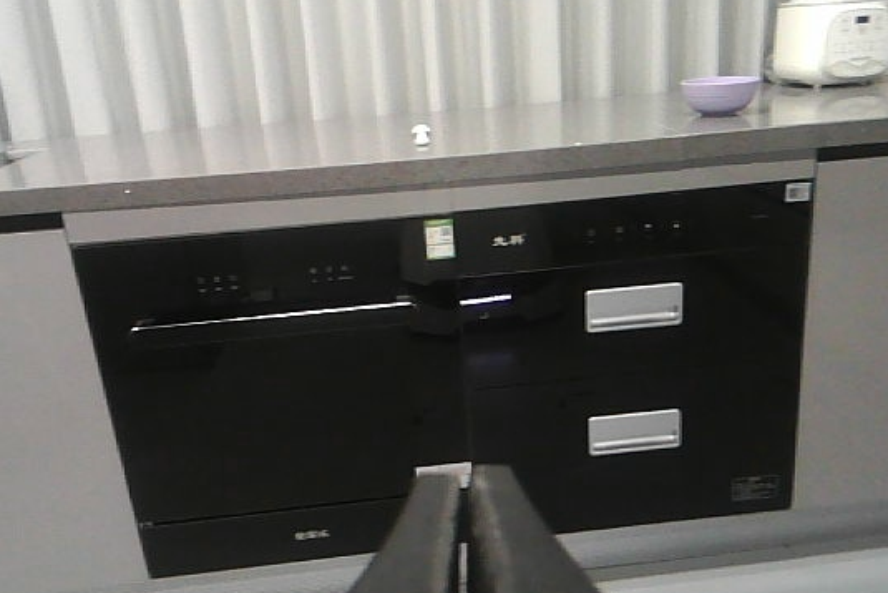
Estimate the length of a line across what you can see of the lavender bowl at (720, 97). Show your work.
Physical span: about 11.4 cm
Endpoints: (684, 97), (754, 97)
Span in the image = 754 - 684 = 70 px
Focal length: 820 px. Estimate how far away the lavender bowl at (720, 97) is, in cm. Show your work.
Distance from the camera = focal length * physical span / span in the image = 820 * 11.4 / 70 = 133.5 cm
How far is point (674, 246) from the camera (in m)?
1.347
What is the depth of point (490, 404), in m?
1.418
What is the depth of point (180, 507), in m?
1.423
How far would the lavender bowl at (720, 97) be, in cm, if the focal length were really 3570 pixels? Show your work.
Distance from the camera = focal length * physical span / span in the image = 3570 * 11.4 / 70 = 581.4 cm
